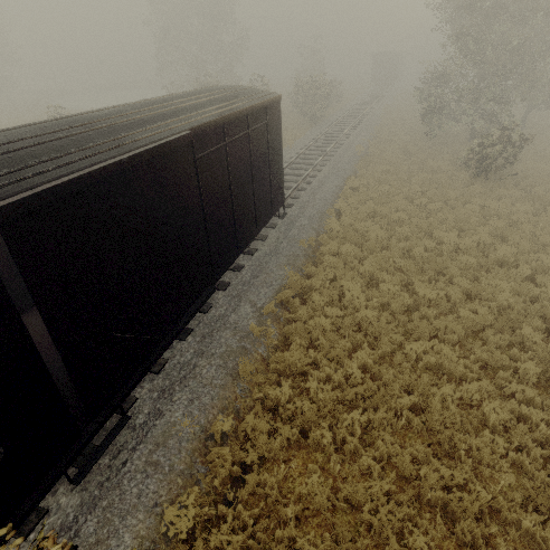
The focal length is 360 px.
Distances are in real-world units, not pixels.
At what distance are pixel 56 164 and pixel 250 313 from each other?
6116 mm

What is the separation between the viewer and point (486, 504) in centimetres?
572

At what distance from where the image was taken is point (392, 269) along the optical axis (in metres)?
11.7

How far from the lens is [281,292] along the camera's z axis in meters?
10.3

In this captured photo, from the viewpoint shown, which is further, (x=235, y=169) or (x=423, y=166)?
(x=423, y=166)

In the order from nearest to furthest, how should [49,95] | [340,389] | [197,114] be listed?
[197,114]
[340,389]
[49,95]

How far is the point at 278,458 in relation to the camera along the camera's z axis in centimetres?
711

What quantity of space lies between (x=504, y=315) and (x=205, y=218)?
8.12 m

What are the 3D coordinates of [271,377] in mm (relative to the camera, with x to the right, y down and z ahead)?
(-62, 2360, 8602)

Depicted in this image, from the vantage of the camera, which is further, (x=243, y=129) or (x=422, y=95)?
(x=422, y=95)

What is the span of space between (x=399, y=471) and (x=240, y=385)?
3565mm

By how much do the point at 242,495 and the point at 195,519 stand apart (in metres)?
0.82

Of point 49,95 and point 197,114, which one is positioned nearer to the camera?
point 197,114

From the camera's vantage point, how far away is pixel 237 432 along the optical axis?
7459 millimetres

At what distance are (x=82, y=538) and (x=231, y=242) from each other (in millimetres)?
6154

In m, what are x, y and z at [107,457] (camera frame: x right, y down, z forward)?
(-2.87, 3.14, 6.69)

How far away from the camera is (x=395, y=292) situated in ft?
35.3

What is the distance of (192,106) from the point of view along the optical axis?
26.3 ft

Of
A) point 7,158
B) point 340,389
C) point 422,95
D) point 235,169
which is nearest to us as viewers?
point 7,158

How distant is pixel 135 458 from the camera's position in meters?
6.76

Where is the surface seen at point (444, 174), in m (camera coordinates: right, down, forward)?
(9.13, -5.41, 18.29)

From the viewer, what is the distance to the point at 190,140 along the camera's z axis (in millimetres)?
6601
